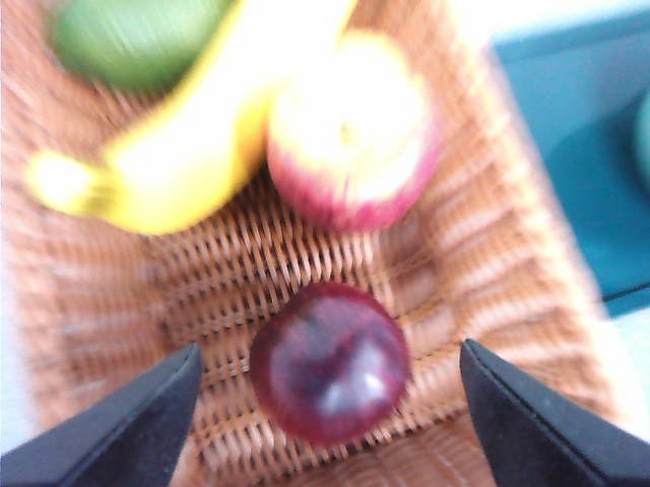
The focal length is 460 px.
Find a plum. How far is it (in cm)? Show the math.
Pixel: (330, 363)
Edges: (273, 420), (387, 312)
Size in the image = √((387 - 273)² + (420 - 312)²) = 157 px
True size ≈ 5.5 cm
Depth = focal length · true size / size in the image = 460 · 5.5 / 157 = 16.1 cm
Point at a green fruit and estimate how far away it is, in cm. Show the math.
Pixel: (133, 35)
Edges: (54, 47), (204, 47)
Size in the image = 204 - 54 = 150 px
True size ≈ 6.5 cm
Depth = focal length · true size / size in the image = 460 · 6.5 / 150 = 19.9 cm
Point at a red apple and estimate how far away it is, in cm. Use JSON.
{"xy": [350, 133], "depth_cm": 17.0}
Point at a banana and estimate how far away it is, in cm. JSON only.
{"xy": [174, 152], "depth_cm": 17.4}
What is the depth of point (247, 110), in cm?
19.0
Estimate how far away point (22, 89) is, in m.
0.186
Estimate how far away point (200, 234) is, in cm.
22.3
